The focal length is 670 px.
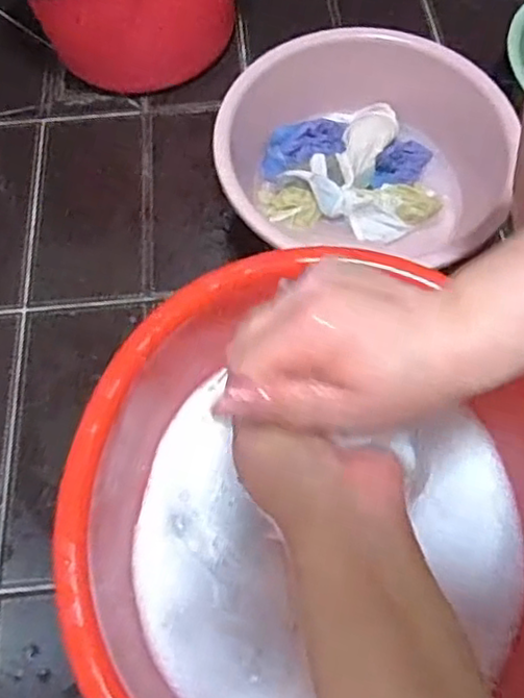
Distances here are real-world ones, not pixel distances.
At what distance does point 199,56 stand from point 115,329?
417 millimetres

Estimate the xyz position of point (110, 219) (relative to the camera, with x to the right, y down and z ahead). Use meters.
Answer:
(-0.216, -0.187, 0.934)

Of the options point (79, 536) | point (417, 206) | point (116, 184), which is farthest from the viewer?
point (116, 184)

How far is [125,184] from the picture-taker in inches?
36.59

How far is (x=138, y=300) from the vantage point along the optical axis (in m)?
0.830

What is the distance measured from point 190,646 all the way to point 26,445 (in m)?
0.320

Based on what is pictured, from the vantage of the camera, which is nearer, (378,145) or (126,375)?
(126,375)

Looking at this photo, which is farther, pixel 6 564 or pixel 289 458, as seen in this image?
pixel 6 564

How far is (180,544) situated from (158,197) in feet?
1.615

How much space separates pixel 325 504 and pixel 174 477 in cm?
30.2

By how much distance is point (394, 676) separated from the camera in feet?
0.908

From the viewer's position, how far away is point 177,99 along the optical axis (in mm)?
948

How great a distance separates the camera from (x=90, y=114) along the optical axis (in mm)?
937

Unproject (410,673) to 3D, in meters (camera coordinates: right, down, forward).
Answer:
(0.055, 0.116, 0.279)

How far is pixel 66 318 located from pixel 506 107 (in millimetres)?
591

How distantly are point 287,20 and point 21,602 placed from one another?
91.3 cm

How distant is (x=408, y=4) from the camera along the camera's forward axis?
3.429 feet

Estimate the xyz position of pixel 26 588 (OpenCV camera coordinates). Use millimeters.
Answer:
(-239, 232, 737)

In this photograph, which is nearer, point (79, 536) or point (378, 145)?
point (79, 536)

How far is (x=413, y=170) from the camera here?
850 millimetres

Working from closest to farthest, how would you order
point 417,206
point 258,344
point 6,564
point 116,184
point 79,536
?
point 258,344
point 79,536
point 6,564
point 417,206
point 116,184

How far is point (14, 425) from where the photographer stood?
0.782 m

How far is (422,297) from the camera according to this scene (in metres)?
0.324
